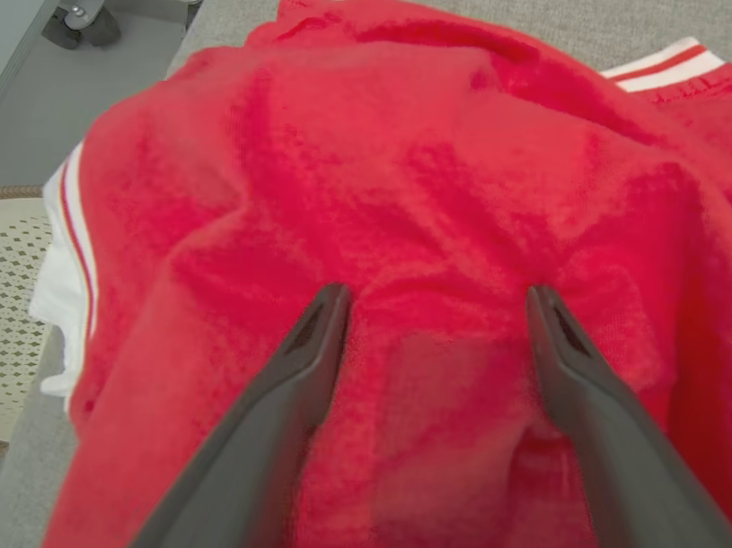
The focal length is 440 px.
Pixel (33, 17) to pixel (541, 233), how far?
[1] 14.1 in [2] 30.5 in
[2]
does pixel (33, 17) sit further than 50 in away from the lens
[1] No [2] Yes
[1]
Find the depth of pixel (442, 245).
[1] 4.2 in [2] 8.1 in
[1]
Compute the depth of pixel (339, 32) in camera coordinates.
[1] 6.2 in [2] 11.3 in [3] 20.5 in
[1]
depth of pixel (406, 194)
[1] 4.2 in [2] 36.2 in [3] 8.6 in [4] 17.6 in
[1]
